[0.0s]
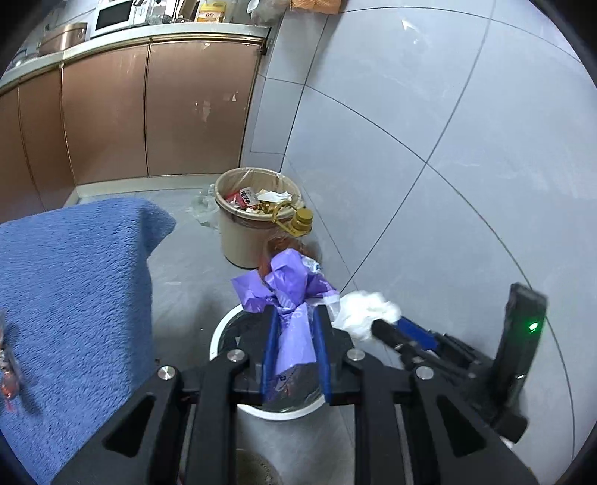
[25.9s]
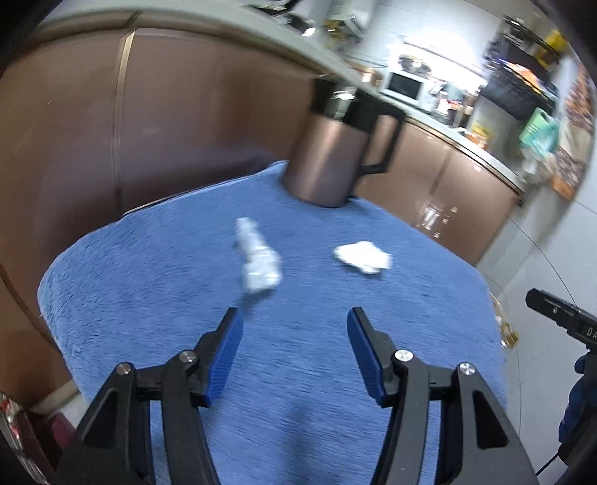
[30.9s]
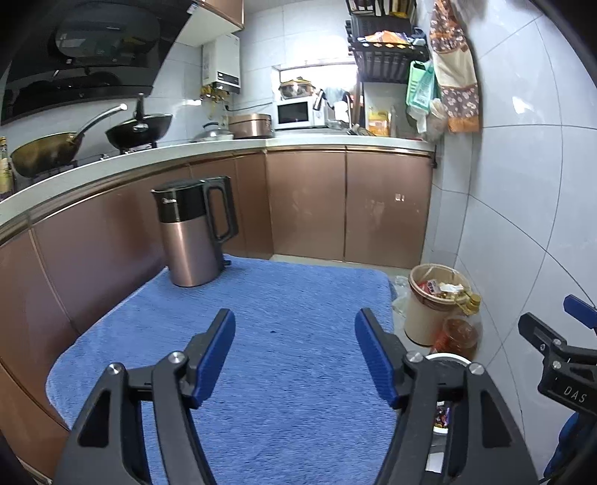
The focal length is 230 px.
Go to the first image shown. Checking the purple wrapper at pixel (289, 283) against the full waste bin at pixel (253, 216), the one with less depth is the purple wrapper.
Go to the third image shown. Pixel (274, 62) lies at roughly 54.9 inches from the camera.
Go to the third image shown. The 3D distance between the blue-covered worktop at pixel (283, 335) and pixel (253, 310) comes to 3.6 inches.
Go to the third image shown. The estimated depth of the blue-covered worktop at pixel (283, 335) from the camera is 14.4 inches.
